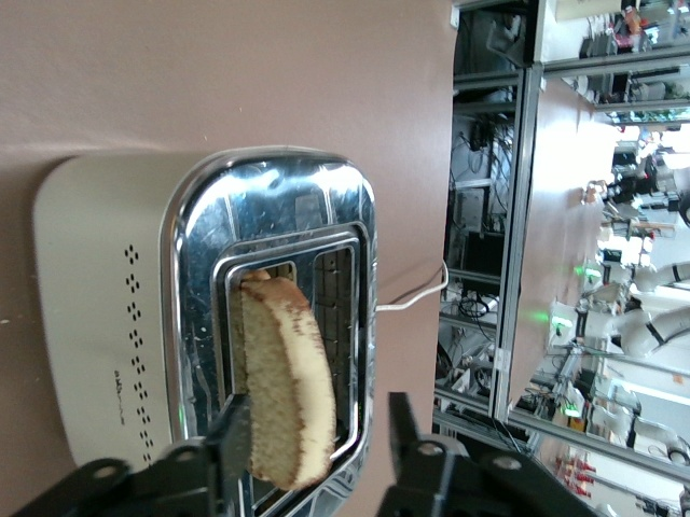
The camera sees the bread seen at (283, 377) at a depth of 17.6 centimeters.
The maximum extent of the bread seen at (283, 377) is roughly 9.4 centimeters.
